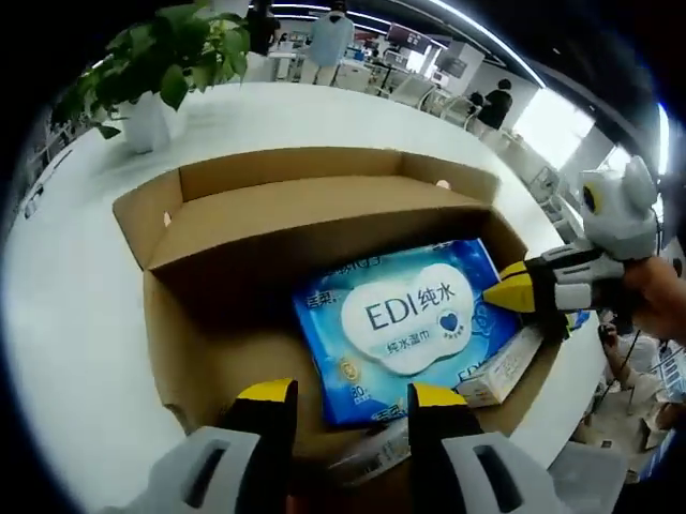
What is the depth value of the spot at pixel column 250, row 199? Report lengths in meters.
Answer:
0.164 meters
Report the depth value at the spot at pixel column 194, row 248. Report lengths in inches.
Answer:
3.5 inches
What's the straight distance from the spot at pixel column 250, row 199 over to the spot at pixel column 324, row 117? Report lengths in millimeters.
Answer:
397 millimeters
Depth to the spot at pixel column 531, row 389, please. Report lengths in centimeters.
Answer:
10.6 centimeters
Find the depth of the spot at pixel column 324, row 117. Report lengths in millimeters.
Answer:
418 millimeters
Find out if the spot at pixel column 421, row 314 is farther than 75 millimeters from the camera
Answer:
yes
